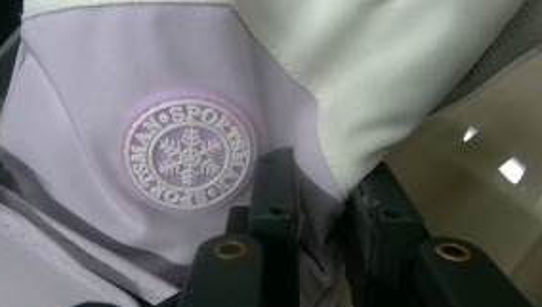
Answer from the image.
Input: distance from camera to the round pink snowflake badge located at (189, 155)?
1. 5.0 cm
2. 2.7 cm
3. 9.3 cm
4. 17.2 cm
Output: 3. 9.3 cm
Input: How far from the camera would you say the spot at pixel (443, 277) is?
1. 2.7 cm
2. 4.2 cm
3. 6.3 cm
4. 9.6 cm
Output: 3. 6.3 cm
Input: The spot at pixel (401, 233) or the spot at pixel (16, 241), farther from camera?
1. the spot at pixel (16, 241)
2. the spot at pixel (401, 233)
Output: 1. the spot at pixel (16, 241)
Input: Estimate depth: the spot at pixel (193, 145).
1. 9.2 cm
2. 5.8 cm
Output: 1. 9.2 cm
Input: the depth at the spot at pixel (229, 12)?
1. 13.7 cm
2. 8.5 cm
Output: 2. 8.5 cm
Input: the depth at the spot at pixel (323, 33)?
1. 2.5 cm
2. 8.7 cm
3. 4.7 cm
4. 16.1 cm
Output: 2. 8.7 cm
